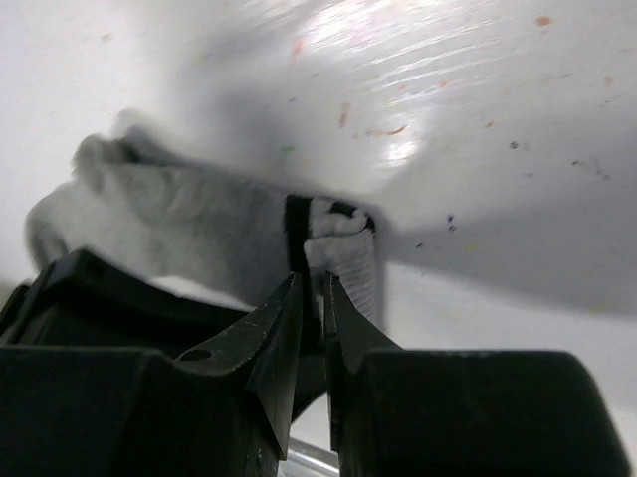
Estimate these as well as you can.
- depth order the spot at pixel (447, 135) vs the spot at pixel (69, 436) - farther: the spot at pixel (447, 135)
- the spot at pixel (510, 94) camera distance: 10.6 centimeters
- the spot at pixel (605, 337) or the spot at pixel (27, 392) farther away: the spot at pixel (605, 337)
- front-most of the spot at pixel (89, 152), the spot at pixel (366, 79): the spot at pixel (366, 79)
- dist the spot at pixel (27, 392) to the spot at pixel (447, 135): 11.7 centimeters
